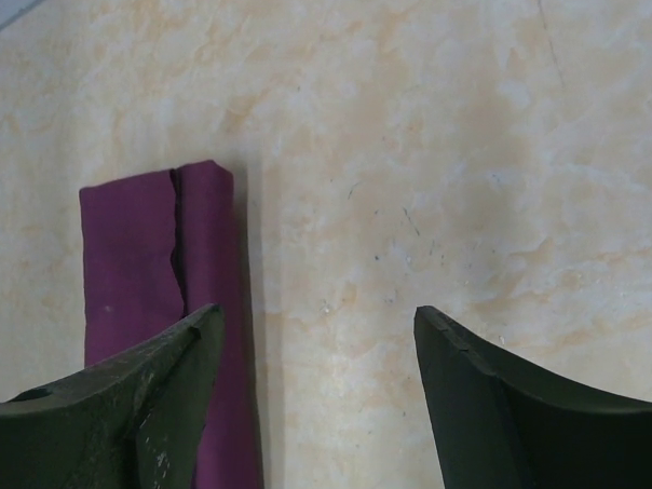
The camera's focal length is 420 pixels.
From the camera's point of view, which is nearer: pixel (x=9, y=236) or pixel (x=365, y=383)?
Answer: pixel (x=365, y=383)
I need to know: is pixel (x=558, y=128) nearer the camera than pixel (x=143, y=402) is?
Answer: no
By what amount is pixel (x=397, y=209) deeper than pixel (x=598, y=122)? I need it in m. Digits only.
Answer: 0.065
